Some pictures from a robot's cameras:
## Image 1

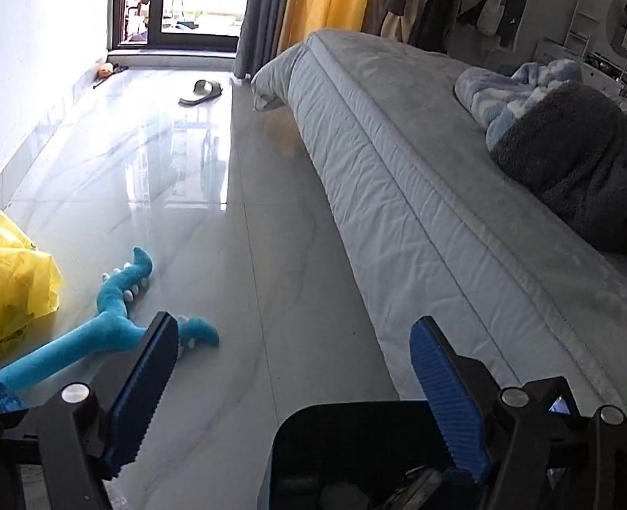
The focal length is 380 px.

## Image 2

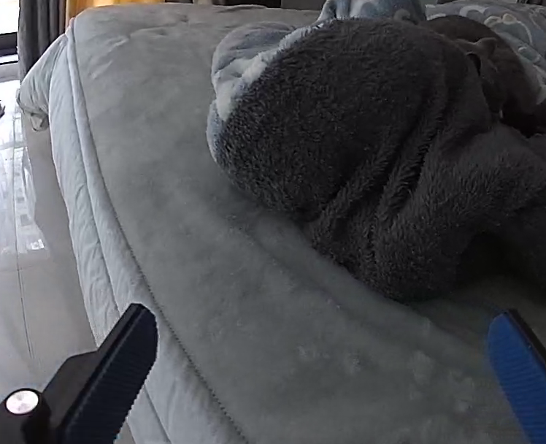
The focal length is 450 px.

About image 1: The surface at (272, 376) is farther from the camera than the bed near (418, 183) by 17.5 cm.
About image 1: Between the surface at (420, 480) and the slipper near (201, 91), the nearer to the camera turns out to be the surface at (420, 480).
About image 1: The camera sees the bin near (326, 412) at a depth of 36.0 cm.
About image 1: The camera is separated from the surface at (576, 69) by 59.9 cm.
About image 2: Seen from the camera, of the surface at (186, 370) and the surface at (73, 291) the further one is the surface at (73, 291).
